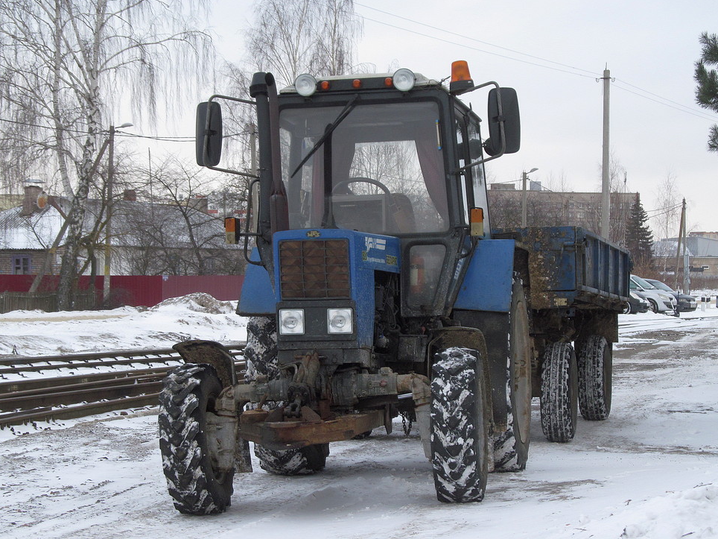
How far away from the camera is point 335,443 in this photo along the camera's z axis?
8.83 m

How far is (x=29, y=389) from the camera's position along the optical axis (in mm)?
11936

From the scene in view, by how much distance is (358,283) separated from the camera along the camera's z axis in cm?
573

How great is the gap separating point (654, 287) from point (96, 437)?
32470 mm

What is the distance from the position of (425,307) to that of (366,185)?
3.32ft

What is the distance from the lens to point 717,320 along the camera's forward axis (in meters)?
34.2

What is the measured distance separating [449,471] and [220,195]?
38681mm

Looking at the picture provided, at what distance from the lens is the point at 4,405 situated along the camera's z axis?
10368 millimetres

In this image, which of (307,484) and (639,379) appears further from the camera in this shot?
(639,379)

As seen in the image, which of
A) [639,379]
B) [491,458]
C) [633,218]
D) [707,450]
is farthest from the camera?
[633,218]

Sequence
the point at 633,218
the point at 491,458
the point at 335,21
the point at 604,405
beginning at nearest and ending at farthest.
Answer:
the point at 491,458, the point at 604,405, the point at 335,21, the point at 633,218

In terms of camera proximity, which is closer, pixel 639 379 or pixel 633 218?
pixel 639 379

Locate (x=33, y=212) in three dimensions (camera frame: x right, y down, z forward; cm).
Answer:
(-1764, -311, 4870)

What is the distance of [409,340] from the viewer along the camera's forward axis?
20.8ft

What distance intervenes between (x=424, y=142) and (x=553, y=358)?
11.3ft

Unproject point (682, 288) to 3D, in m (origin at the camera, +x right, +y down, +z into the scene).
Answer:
(27.51, 1.58, 76.70)

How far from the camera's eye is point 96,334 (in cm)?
1979

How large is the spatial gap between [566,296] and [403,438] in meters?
2.16

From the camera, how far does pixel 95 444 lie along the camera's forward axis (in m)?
8.79

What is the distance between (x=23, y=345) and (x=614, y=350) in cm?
1388

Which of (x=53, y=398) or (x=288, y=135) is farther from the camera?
(x=53, y=398)

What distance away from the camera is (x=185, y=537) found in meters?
5.13

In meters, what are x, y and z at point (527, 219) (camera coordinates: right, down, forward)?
(9.59, -2.84, 51.24)
